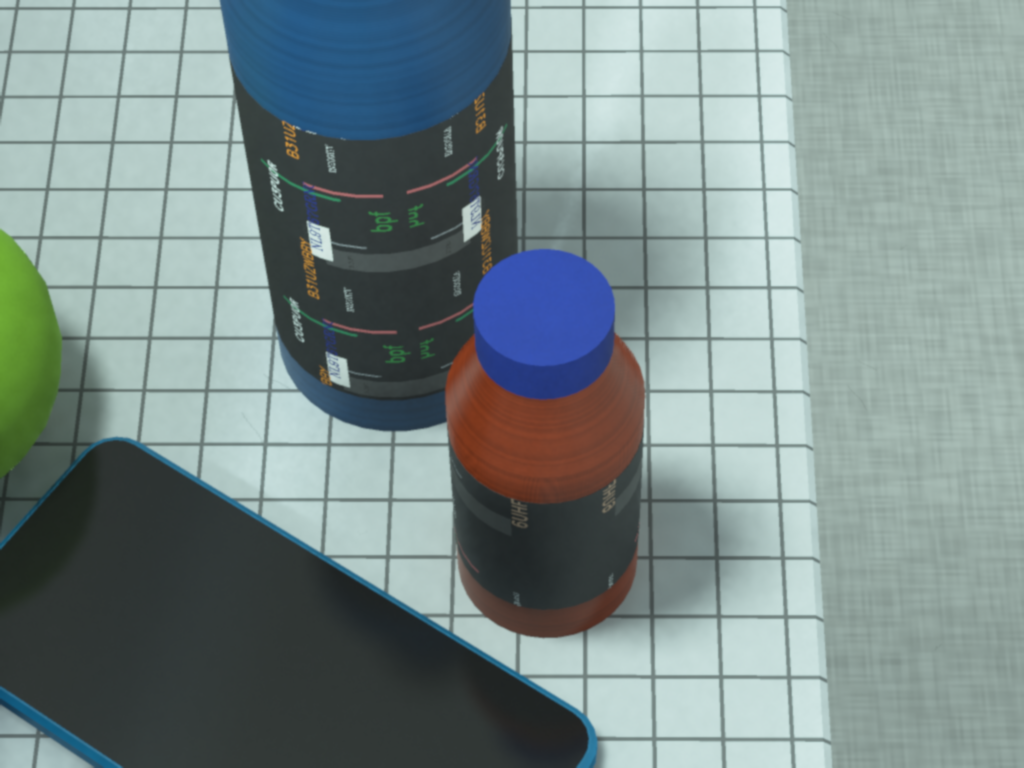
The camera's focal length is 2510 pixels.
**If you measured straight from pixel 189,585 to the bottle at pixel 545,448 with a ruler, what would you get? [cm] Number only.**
11.5

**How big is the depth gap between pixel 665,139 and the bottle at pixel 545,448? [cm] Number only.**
15.1

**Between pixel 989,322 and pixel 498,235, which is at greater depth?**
pixel 989,322

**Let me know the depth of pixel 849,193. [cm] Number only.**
184.4

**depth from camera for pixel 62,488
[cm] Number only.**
62.7

